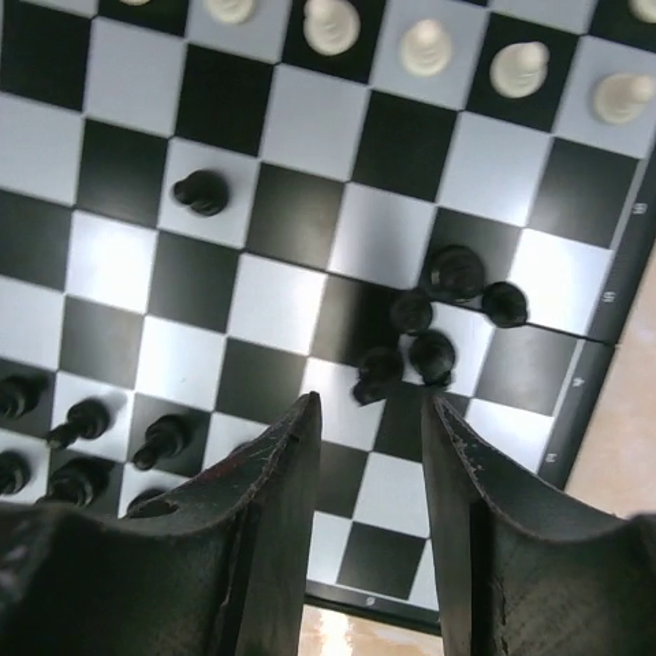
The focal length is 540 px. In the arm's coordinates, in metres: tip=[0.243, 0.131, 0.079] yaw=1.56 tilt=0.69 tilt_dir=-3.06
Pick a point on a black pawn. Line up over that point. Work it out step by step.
Black pawn: at (204, 192)
Where the gripper would land: (378, 381)
Gap right in the picture ≈ -0.058 m
Gap up in the picture ≈ 0.060 m
Picture right, in the arm's axes = (cos(yaw), sin(yaw)) = (cos(1.56), sin(1.56)) = (0.011, 1.000)
Picture up, in the arm's axes = (-sin(yaw), cos(yaw)) = (-1.000, 0.011)
Move = gap right × picture right + gap up × picture up = -0.058 × (0.011, 1.000) + 0.060 × (-1.000, 0.011) = (-0.061, -0.057) m
Target = tip + move = (0.243, 0.131) + (-0.061, -0.057) = (0.182, 0.074) m
Distance to move = √((-0.061)² + (-0.057)²) = 0.083 m
Lined up to begin with (within 0.02 m)? 0.083 ≥ 0.02, so no
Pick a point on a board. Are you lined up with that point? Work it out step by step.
Board: at (89, 286)
Where the gripper would land: (378, 381)
Gap right in the picture ≈ -0.109 m
Gap up in the picture ≈ 0.027 m
Picture right, in the arm's axes = (cos(yaw), sin(yaw)) = (cos(1.56), sin(1.56)) = (0.011, 1.000)
Picture up, in the arm's axes = (-sin(yaw), cos(yaw)) = (-1.000, 0.011)
Move = gap right × picture right + gap up × picture up = -0.109 × (0.011, 1.000) + 0.027 × (-1.000, 0.011) = (-0.028, -0.109) m
Target = tip + move = (0.243, 0.131) + (-0.028, -0.109) = (0.215, 0.022) m
Distance to move = √((-0.028)² + (-0.109)²) = 0.113 m
Lined up (within 0.02 m)? 0.113 ≥ 0.02, so no
